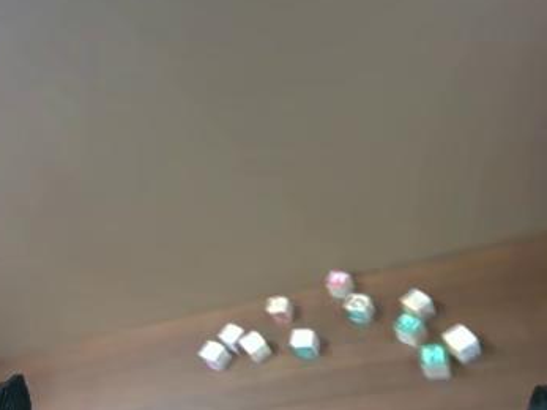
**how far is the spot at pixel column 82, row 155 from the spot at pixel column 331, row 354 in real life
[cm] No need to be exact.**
47

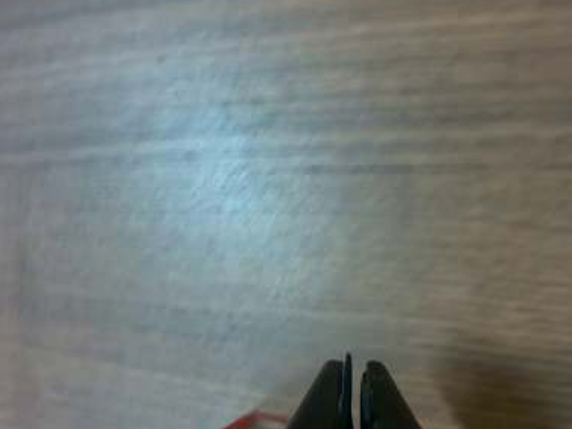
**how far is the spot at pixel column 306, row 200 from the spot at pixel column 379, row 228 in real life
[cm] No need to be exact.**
2

